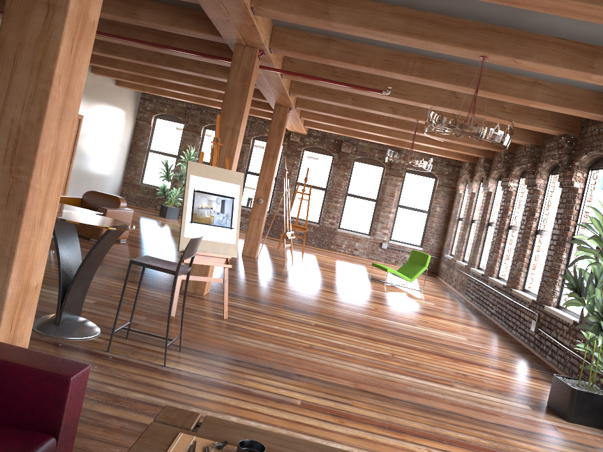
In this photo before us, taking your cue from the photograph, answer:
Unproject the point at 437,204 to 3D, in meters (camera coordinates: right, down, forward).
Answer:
(3.80, -0.61, 15.82)

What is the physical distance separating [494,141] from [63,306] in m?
3.87

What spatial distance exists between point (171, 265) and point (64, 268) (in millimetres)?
842

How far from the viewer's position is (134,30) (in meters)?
8.29

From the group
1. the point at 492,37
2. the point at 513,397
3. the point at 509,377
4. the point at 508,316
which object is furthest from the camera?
the point at 508,316

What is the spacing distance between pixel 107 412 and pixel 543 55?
4.63m

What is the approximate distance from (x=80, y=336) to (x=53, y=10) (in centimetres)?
279

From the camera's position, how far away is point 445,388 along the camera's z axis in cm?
537

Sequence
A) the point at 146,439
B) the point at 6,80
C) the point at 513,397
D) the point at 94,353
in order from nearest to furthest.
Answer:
the point at 146,439
the point at 6,80
the point at 94,353
the point at 513,397

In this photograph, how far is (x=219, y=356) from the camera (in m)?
4.82

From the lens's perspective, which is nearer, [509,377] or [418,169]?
[509,377]

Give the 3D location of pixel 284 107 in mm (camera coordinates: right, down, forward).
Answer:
(-343, -2358, 11131)

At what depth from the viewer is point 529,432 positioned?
4.68m

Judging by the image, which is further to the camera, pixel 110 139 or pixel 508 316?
pixel 110 139

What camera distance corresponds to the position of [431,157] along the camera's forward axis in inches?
371

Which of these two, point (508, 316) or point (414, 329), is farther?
point (508, 316)

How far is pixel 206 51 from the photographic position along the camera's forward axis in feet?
27.0

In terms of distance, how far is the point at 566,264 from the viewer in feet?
26.1

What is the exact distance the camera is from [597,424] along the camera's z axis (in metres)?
5.19

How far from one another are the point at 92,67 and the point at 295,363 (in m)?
10.3

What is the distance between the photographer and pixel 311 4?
17.2 ft

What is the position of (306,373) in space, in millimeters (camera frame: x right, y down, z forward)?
(43, 1257, 4871)

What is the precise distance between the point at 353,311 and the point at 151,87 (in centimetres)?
898
